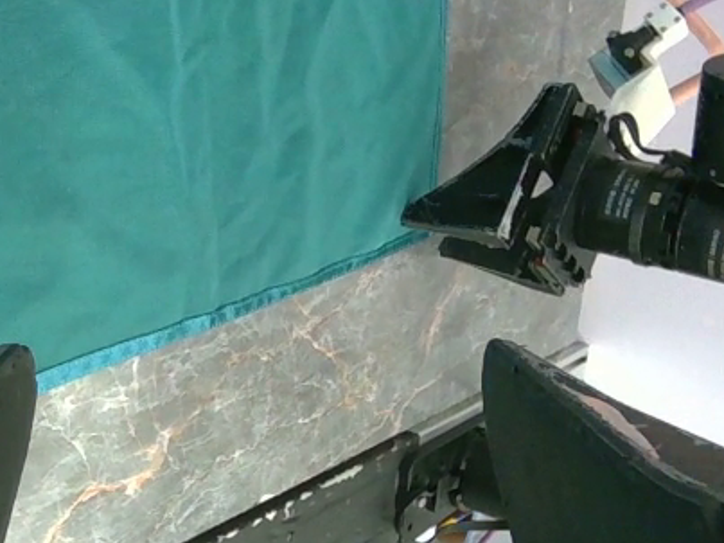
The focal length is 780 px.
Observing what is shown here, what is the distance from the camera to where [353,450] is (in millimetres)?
519

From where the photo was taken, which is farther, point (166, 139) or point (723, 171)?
point (723, 171)

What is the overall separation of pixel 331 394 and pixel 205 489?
0.111m

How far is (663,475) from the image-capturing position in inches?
3.42

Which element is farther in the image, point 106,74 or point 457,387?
point 457,387

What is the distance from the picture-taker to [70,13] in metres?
0.279

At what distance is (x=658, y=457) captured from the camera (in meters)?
0.092

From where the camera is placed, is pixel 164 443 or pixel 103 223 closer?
pixel 103 223

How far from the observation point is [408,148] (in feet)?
1.645

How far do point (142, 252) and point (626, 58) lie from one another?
322mm

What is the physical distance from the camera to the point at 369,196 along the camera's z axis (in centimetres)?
47.4

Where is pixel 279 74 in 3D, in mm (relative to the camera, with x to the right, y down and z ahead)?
(-42, -98, 385)

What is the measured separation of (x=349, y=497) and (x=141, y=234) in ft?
0.887

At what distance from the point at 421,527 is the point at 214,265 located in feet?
1.085

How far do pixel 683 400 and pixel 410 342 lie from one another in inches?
18.00

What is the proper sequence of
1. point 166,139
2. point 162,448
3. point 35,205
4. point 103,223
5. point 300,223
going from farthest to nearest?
point 300,223 > point 162,448 > point 166,139 > point 103,223 > point 35,205

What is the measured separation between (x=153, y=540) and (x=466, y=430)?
1.071 ft

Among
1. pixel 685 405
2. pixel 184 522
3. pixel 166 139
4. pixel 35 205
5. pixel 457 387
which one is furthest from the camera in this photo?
pixel 685 405

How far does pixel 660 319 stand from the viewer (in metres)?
0.862

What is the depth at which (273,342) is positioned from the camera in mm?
423

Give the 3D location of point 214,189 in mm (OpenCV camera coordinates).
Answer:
(-70, -39, 361)

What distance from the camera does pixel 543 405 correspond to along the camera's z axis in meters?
0.118

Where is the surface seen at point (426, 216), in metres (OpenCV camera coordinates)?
(0.039, -0.035, 0.500)
